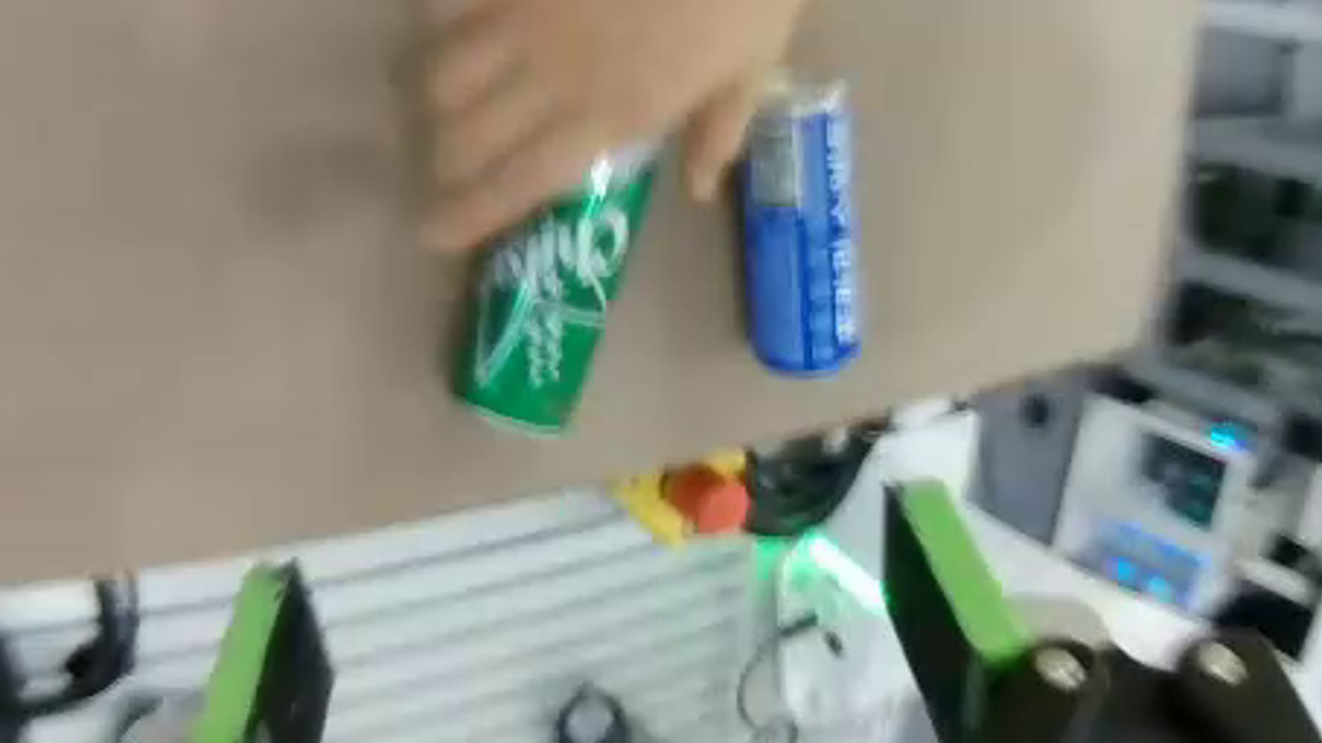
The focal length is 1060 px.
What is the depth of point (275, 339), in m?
0.398
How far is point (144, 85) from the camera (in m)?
0.350
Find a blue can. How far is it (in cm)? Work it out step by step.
Location: (796, 170)
Opposite edges: (792, 85), (804, 373)
Size in pixels = √((804 − 792)² + (373 − 85)²) = 288 px
Physical size ≈ 13.5 cm
Distance from the camera = focal length × physical size / size in pixels = 1060 × 13.5 / 288 = 49.7 cm
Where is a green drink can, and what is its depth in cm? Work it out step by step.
Location: (548, 281)
Opposite edges: (488, 256), (612, 299)
Size in pixels = √((612 − 488)² + (299 − 256)²) = 131 px
Physical size ≈ 5.1 cm
Distance from the camera = focal length × physical size / size in pixels = 1060 × 5.1 / 131 = 41.3 cm
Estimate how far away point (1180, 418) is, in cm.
228.9
